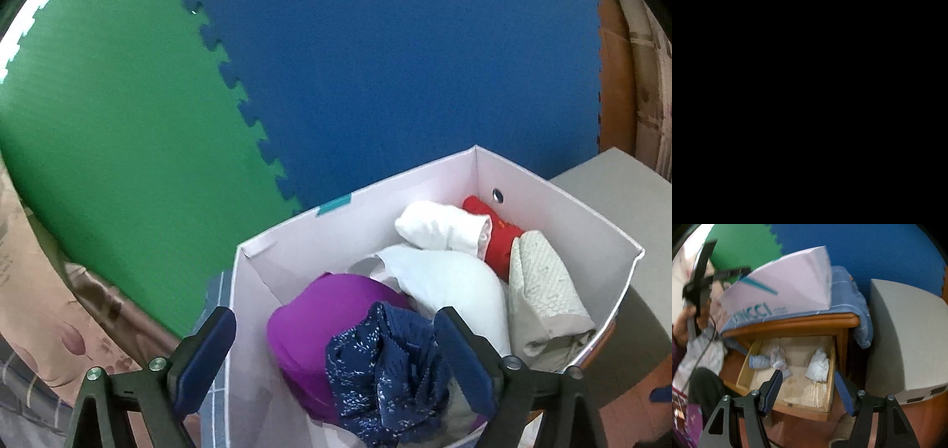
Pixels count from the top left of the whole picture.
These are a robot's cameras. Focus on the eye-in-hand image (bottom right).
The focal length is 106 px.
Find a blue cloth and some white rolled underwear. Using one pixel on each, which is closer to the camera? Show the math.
Blue cloth: at (853, 301), depth ≈ 19.3 cm
White rolled underwear: at (818, 367), depth ≈ 32.4 cm
Comparison: 19.3 < 32.4
Answer: blue cloth
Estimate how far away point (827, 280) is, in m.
0.198
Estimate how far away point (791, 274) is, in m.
0.140
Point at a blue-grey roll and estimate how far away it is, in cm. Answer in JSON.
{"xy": [758, 361], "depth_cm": 40.5}
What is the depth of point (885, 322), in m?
0.219
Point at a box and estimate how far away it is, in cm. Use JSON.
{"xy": [784, 293], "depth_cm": 17.2}
